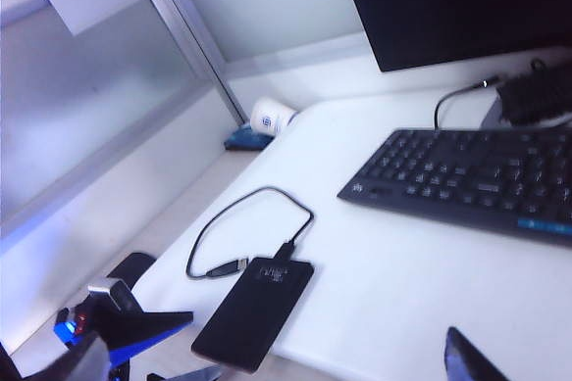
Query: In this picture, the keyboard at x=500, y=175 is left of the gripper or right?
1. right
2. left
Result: 1.
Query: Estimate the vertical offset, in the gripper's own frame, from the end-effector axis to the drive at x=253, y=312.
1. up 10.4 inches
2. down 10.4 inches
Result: 2.
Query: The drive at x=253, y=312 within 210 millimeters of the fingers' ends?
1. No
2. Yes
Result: 1.
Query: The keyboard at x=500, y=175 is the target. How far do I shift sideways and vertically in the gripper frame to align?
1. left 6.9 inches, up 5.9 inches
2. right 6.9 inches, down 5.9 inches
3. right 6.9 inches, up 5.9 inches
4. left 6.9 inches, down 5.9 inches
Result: 2.
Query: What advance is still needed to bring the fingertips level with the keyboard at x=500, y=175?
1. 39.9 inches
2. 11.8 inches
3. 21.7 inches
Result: 2.
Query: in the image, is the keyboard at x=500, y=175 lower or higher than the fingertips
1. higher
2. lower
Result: 1.
